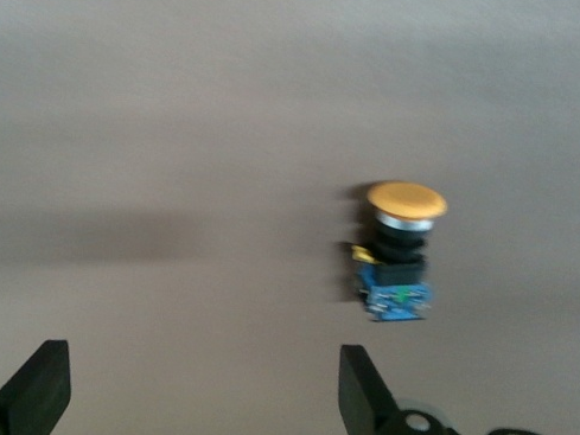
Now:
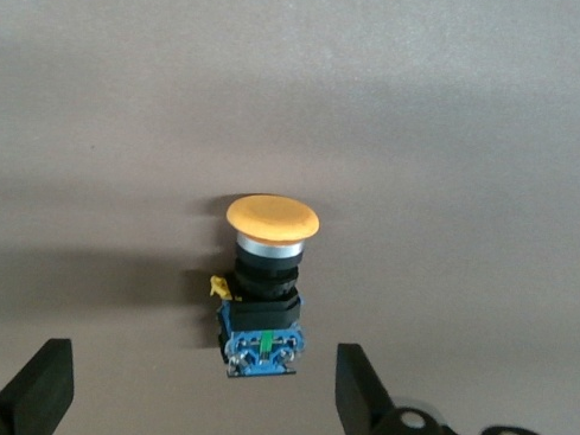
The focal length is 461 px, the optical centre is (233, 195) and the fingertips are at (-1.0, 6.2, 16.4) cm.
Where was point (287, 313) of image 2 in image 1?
[417, 272]
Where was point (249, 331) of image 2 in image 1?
[386, 286]
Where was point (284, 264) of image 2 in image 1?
[416, 235]
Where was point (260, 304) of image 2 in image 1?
[395, 265]
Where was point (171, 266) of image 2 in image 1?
[319, 238]
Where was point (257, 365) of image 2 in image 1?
[394, 312]
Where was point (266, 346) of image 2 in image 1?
[400, 298]
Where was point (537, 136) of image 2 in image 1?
out of view
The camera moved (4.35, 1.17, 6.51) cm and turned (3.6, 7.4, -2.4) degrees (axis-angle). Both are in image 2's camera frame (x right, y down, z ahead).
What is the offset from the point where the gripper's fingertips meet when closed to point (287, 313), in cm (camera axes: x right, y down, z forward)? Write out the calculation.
Same point in image 1: (417, 272)
Lens distortion: small
With the camera's turn undone = (417, 272) rotated by (-3.6, -7.4, 2.4) degrees = (349, 305)
Shift in x = 349 - 287 = 62 px
Pixels from centre = 349 - 233 = 116 px
Depth = (focal length · move right - pixels from centre · move ahead) / shift = (461 · 4.35 - 116 · 6.51) / 62 = (2005.35 - 755.16) / 62 = 1250.19 / 62 = 20.2 cm
Right of the camera = (x - centre x) · depth / focal length = (287 - 233) · 20.2 / 461 = 2.4 cm
Down from the camera = (y - centre y) · depth / focal length = (313 - 195) · 20.2 / 461 = 5.2 cm
Offset = (right, down, depth) - fingertips = (2.4, 5.2, 20.2) - (-1.0, 6.2, 16.4) = (3.4, -1.0, 3.8) cm
Between the fingers? no
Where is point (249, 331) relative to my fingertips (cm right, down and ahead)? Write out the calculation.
Same point in image 1: (386, 286)
Lens distortion: small
With the camera's turn undone = (386, 286) rotated by (-3.6, -7.4, 2.4) degrees = (320, 318)
Shift in x = 320 - 249 = 71 px
Pixels from centre = 320 - 233 = 87 px
Depth = (focal length · move right - pixels from centre · move ahead) / shift = (461 · 4.35 - 87 · 6.51) / 71 = (2005.35 - 566.37) / 71 = 1438.98 / 71 = 20.3 cm
Right of the camera = (x - centre x) · depth / focal length = (249 - 233) · 20.3 / 461 = 0.7 cm
Down from the camera = (y - centre y) · depth / focal length = (331 - 195) · 20.3 / 461 = 6.0 cm
Offset = (right, down, depth) - fingertips = (0.7, 6.0, 20.3) - (-1.0, 6.2, 16.4) = (1.7, -0.2, 3.9) cm
Between the fingers? no
